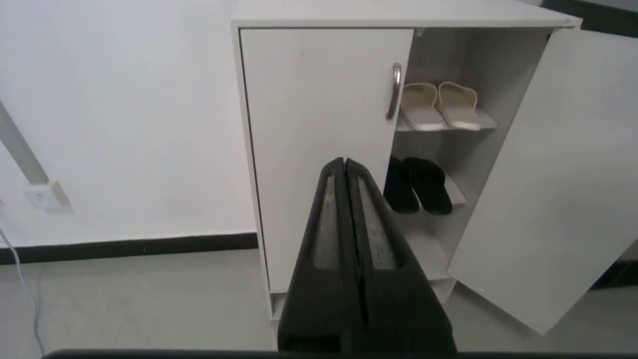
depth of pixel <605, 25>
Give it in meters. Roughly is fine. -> 0.57 m.
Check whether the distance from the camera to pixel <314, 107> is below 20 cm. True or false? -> False.
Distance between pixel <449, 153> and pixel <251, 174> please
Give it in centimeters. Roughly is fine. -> 55 cm.
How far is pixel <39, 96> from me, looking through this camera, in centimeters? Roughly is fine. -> 69 cm.
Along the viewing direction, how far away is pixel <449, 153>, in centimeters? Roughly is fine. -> 84 cm.
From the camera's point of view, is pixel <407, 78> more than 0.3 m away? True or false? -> True.
